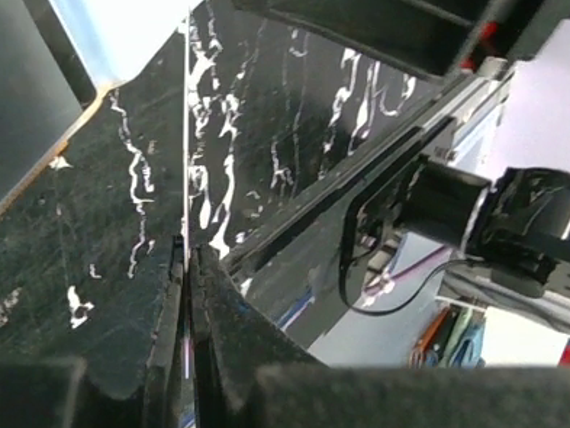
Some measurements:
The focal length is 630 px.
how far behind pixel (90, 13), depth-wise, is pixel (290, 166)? ~18.1 cm
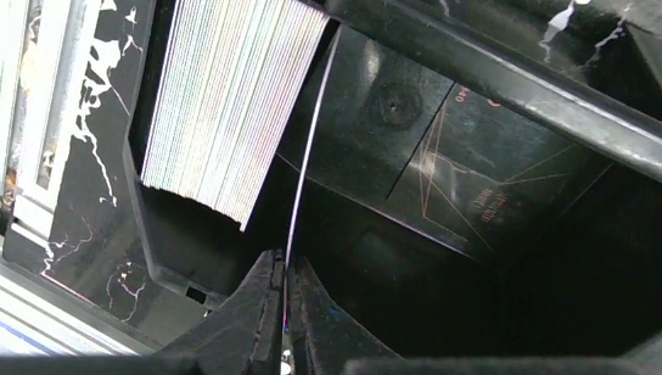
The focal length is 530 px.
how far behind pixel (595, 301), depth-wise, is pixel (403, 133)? ~3.9 cm
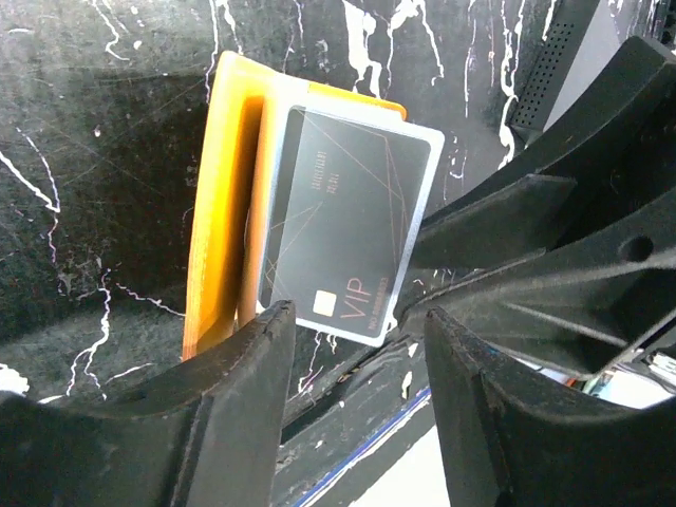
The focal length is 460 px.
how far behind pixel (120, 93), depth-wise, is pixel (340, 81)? ~5.7 cm
